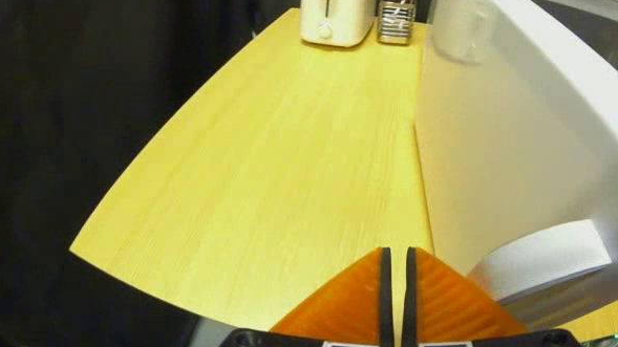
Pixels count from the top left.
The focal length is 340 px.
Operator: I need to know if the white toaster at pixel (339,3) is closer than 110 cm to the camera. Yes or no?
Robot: Yes.
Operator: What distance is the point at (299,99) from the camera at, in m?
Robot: 0.458 m.
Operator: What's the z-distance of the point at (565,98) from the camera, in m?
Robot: 0.091 m.
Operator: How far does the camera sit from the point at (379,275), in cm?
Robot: 12.4 cm.
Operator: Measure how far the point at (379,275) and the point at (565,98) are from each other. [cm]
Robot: 10.4 cm.
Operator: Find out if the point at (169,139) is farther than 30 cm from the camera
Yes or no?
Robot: Yes.
